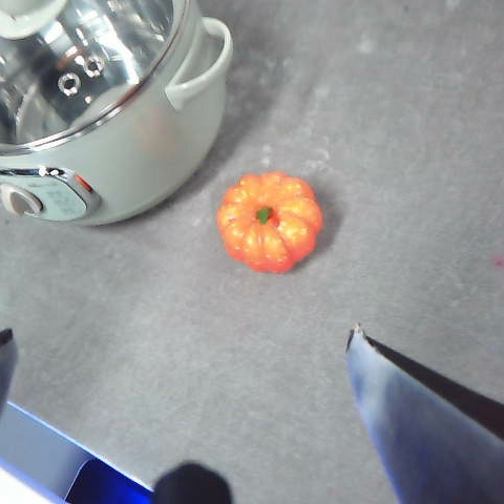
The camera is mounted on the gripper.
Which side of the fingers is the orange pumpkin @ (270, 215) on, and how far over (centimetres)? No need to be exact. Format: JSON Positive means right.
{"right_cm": 7}
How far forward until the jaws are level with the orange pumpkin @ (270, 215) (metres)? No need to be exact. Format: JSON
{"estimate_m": 0.23}
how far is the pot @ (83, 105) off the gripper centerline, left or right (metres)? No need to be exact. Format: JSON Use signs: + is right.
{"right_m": -0.11}
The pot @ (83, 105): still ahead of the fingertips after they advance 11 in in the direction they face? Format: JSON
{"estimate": true}
